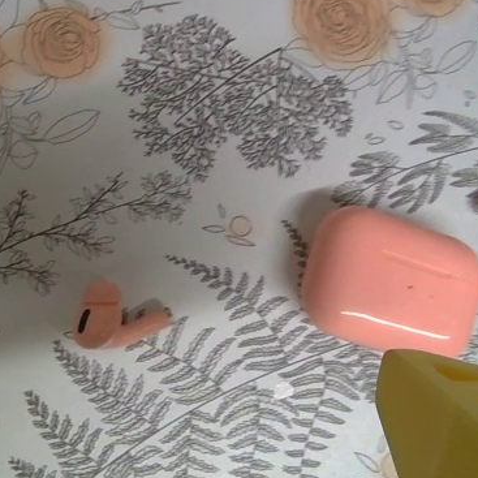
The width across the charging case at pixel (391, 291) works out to 2.3 inches.
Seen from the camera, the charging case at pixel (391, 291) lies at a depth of 6.3 inches.
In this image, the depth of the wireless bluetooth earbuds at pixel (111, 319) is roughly 6.4 inches.
